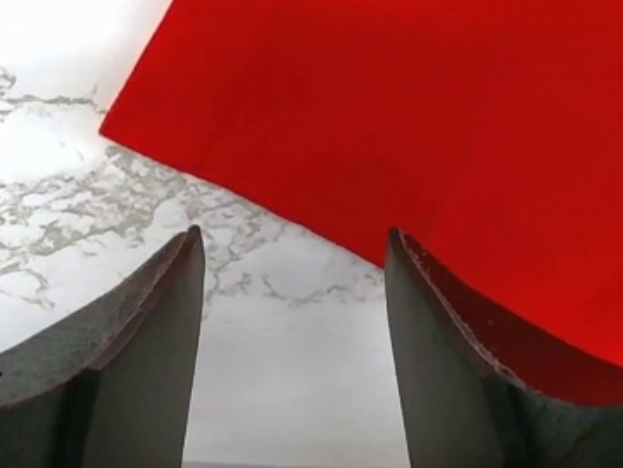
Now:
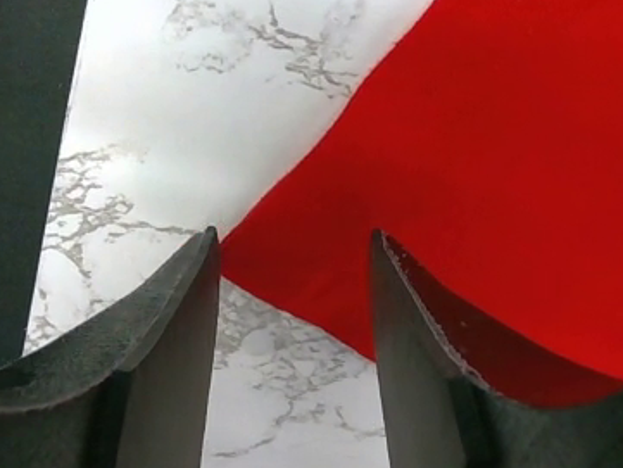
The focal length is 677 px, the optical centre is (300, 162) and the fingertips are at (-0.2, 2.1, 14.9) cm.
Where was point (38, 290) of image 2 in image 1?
out of view
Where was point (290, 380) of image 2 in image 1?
[211, 251]
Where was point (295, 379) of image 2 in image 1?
[215, 249]
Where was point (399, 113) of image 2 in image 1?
out of view
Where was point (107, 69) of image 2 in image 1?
out of view
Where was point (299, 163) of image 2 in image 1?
[172, 13]
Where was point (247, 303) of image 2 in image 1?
[151, 171]
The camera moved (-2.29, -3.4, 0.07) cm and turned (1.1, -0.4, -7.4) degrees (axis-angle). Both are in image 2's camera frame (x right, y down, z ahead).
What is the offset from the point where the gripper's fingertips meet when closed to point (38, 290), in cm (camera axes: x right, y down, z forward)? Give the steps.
In image 1: out of view, so can't triangulate
Depth: about 16.1 cm
Right of the camera = (x - centre x) * depth / focal length = (38 - 300) * 16.1 / 677 = -6.2 cm
Down from the camera = (y - centre y) * depth / focal length = (290 - 162) * 16.1 / 677 = 3.0 cm
Offset = (right, down, depth) - fingertips = (-6.2, 3.0, 16.1) - (-0.2, 2.1, 14.9) = (-6.0, 0.9, 1.2) cm
Between the fingers? no
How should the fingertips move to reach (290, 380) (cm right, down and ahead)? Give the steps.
In image 1: (211, 251)
Lens distortion: small
With the camera's turn undone = (211, 251) rotated by (-1.1, 0.4, 7.4) degrees = (204, 252)
Disparity in y = 252 - 380 = -128 px
Pixels from centre = 252 - 162 = 90 px
Depth = (focal length * move down - pixels from centre * move ahead) / disparity = (677 * (-3.4) - 90 * 0.07) / (-128) = (-2301.8 - 6.3) / (-128) = -2308.1 / (-128) = 18.0 cm
Right of the camera = (x - centre x) * depth / focal length = (290 - 300) * 18.0 / 677 = -0.3 cm
Down from the camera = (y - centre y) * depth / focal length = (380 - 162) * 18.0 / 677 = 5.8 cm
Offset = (right, down, depth) - fingertips = (-0.3, 5.8, 18.0) - (-0.2, 2.1, 14.9) = (-0.1, 3.7, 3.1) cm
Between the fingers? no
